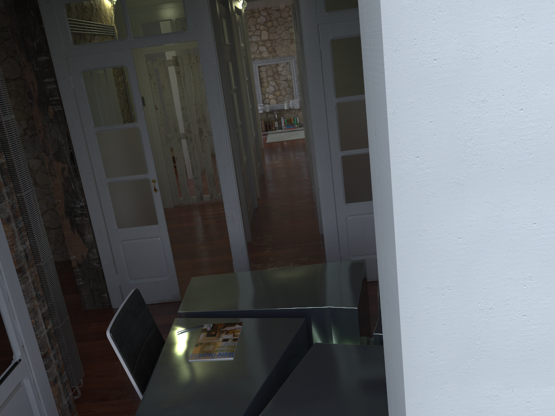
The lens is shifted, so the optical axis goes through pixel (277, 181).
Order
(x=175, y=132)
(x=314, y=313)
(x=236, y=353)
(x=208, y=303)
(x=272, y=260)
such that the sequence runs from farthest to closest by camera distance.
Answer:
(x=175, y=132), (x=272, y=260), (x=208, y=303), (x=314, y=313), (x=236, y=353)

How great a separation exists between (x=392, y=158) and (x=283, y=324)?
1.78 metres

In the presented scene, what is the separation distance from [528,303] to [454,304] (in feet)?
0.51

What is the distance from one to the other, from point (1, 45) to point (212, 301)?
3814mm

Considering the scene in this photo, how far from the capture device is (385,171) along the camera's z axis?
780 millimetres

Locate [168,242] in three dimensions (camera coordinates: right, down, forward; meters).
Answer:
(-0.93, 0.52, 4.11)

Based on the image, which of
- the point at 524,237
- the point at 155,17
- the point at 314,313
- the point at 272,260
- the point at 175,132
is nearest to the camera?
the point at 524,237

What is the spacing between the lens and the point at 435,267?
1.00 metres

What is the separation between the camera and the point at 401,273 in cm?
101

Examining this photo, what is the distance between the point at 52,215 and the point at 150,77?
89.9 inches

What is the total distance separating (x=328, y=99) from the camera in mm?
3759

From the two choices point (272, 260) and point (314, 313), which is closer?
point (314, 313)

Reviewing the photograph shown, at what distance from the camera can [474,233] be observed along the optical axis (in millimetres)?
979

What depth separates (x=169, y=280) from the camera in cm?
421

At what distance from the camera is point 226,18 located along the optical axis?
579 centimetres

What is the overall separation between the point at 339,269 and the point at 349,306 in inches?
17.7

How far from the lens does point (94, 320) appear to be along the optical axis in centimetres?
413

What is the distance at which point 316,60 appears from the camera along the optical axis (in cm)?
367

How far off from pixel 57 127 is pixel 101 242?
1.02 meters

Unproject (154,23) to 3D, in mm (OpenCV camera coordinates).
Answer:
(-936, -1198, 3645)

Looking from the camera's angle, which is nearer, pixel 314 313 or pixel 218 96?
pixel 314 313

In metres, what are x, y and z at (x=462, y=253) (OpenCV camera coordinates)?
(0.38, 0.15, 0.99)

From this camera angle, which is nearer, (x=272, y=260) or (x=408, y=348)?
(x=408, y=348)
